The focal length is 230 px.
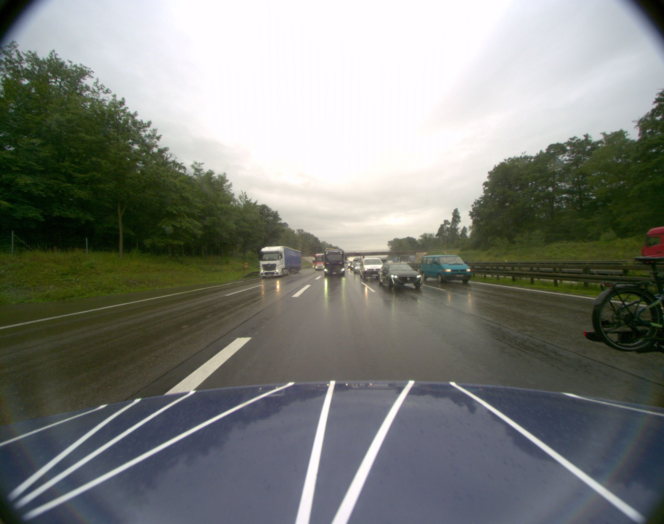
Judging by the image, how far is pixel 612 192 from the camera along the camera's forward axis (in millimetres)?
38091

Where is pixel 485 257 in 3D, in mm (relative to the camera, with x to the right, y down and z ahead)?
(37982, -1757, 58144)

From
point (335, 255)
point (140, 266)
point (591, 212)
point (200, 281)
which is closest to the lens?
point (140, 266)

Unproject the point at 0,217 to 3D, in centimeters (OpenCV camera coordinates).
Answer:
(-2083, -297, 1461)

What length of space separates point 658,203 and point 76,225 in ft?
238

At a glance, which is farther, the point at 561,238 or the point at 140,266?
the point at 561,238

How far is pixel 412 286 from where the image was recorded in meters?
12.4

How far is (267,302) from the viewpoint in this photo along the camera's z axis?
1021 centimetres

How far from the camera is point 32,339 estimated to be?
593cm

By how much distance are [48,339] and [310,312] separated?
6.68 m

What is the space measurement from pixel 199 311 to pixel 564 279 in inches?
615

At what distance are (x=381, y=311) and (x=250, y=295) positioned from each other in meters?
7.95

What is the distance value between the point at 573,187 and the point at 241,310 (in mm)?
67566

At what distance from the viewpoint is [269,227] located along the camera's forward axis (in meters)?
55.4

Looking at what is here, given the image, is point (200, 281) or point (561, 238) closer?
point (200, 281)

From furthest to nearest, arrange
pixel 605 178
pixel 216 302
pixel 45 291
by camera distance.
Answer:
pixel 605 178
pixel 45 291
pixel 216 302

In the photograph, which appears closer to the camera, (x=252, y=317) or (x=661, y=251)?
(x=661, y=251)

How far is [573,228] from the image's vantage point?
45694 mm

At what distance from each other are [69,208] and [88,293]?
10035 millimetres

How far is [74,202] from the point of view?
67.8 feet

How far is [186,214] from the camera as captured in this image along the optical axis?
1129 inches

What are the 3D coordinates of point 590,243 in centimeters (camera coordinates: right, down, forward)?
(3926, -320, 3564)

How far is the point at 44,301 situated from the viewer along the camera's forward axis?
12.1m
